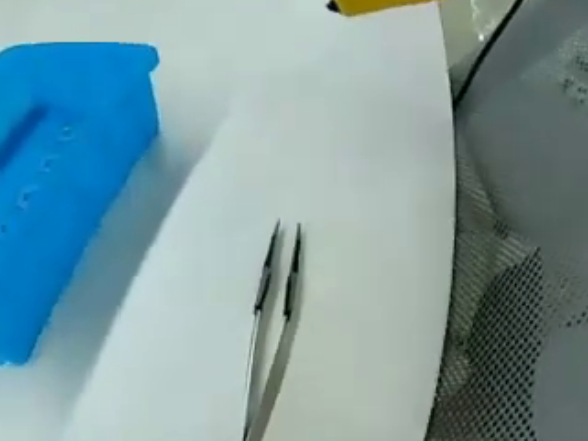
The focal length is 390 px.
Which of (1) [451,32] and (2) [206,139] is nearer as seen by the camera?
(2) [206,139]

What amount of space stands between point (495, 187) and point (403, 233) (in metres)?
0.10

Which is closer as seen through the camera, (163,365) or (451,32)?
(163,365)

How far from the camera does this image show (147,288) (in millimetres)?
158

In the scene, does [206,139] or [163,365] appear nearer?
[163,365]

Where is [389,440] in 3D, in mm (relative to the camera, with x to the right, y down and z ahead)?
(42, 85, 134)

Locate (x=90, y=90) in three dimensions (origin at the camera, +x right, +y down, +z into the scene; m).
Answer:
(-0.115, -0.082, 0.197)

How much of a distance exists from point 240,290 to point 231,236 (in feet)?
0.09

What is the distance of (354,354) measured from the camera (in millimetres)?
153

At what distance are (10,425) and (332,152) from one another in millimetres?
213

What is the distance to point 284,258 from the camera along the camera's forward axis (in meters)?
0.17

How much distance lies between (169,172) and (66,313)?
0.293 ft

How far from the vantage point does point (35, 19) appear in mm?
305

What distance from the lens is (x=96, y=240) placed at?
168mm

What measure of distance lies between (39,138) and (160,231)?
11.3 centimetres

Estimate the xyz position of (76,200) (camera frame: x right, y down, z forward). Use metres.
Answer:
(-0.091, -0.011, 0.145)

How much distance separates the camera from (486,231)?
0.22 metres

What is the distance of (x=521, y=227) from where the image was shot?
21.3cm

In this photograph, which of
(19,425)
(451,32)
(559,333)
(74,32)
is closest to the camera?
(19,425)

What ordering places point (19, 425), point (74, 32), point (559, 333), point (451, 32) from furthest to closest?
point (451, 32)
point (74, 32)
point (559, 333)
point (19, 425)

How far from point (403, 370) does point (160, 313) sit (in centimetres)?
10.7

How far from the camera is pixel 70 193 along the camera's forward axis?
0.459ft

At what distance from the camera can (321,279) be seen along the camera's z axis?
0.17 metres
